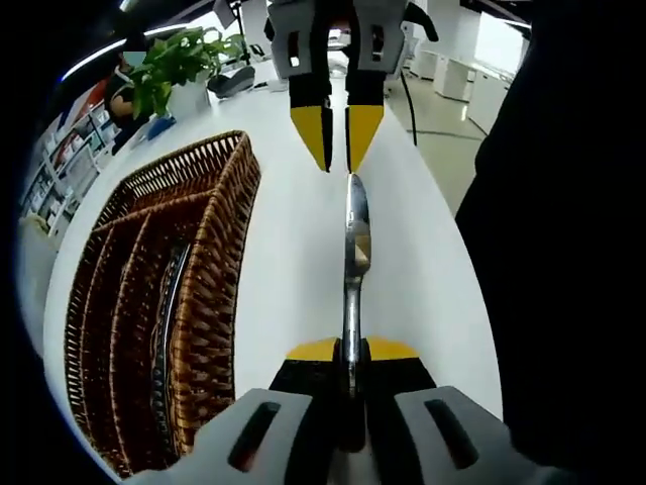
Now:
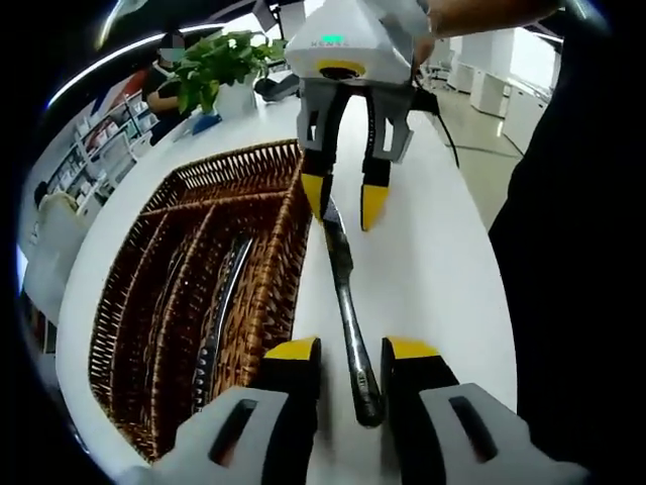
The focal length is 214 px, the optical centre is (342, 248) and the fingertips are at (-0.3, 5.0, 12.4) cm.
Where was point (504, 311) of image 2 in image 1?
[481, 306]
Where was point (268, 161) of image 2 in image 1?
[208, 158]
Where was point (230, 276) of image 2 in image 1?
[171, 288]
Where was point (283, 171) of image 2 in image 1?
[221, 167]
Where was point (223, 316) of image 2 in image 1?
[166, 334]
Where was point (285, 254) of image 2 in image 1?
[213, 261]
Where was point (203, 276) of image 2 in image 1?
[146, 292]
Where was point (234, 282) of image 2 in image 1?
[174, 294]
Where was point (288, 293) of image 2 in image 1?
[223, 305]
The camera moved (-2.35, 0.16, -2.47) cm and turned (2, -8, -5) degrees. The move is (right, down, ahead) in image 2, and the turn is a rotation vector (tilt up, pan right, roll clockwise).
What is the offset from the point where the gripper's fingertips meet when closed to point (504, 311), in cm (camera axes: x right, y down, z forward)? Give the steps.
Same point in image 1: (481, 306)
Lens distortion: too large to triangulate
Depth by eye ~ 13.9 cm
Right of the camera ~ 14.0 cm
Down from the camera ~ 5.5 cm
From the fingertips = (right, down, depth) - fingertips = (14.0, 5.5, 13.9) - (-0.3, 5.0, 12.4) = (14.3, 0.5, 1.5) cm
Between the fingers? no
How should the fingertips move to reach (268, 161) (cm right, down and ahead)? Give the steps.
Same point in image 1: (208, 158)
Lens distortion: too large to triangulate
Depth by eye ~ 24.3 cm
Right of the camera ~ -9.3 cm
Down from the camera ~ -11.0 cm
From the fingertips = (right, down, depth) - fingertips = (-9.3, -11.0, 24.3) - (-0.3, 5.0, 12.4) = (-9.0, -16.0, 11.9) cm
Between the fingers? no
